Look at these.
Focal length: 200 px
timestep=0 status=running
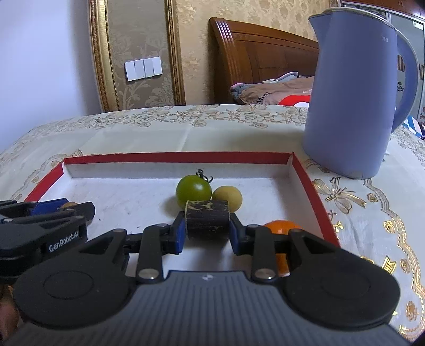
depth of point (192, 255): 6.1 inches
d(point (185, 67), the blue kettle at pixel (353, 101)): 37.2 inches
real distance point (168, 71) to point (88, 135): 24.7 inches
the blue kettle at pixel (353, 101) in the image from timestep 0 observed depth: 7.5 inches
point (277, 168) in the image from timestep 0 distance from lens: 8.9 inches
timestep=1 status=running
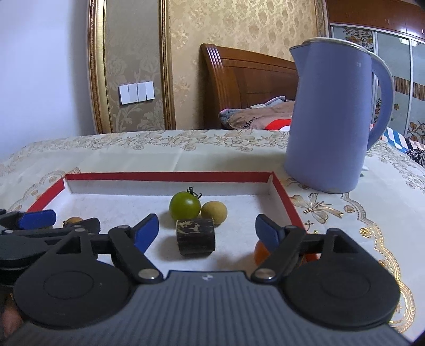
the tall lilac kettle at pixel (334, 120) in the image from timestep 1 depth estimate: 9.2 inches
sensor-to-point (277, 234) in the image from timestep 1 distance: 4.0 inches
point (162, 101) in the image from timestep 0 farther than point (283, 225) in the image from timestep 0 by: 31.3 inches
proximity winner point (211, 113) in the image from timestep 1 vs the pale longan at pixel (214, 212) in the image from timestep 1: the pale longan at pixel (214, 212) in the image from timestep 1
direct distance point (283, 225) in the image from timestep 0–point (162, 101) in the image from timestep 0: 36.4 inches
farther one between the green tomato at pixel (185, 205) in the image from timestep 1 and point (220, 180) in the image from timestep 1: point (220, 180) in the image from timestep 1
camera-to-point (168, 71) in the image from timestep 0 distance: 34.6 inches
